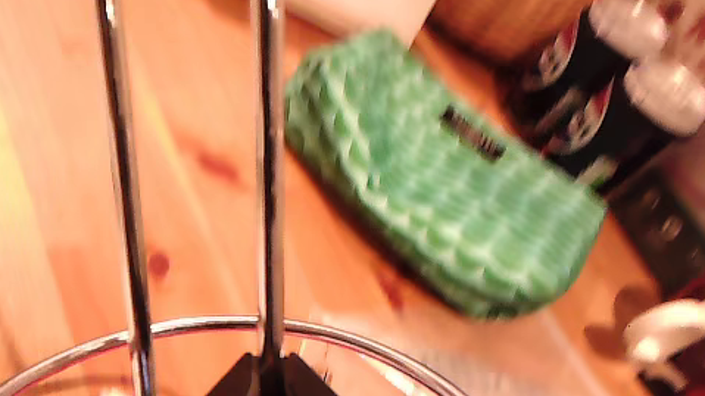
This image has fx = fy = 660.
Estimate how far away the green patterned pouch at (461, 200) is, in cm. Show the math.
True size: about 21.0 cm
Edge pixels: (297, 70), (568, 285)
Apparent size = sqrt((568 - 297)^2 + (285 - 70)^2) = 346 px
Distance = focal length * true size / apparent size = 660 * 21.0 / 346 = 40.1 cm
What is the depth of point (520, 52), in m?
0.554
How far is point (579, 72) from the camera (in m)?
0.486
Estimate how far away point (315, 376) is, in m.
0.119
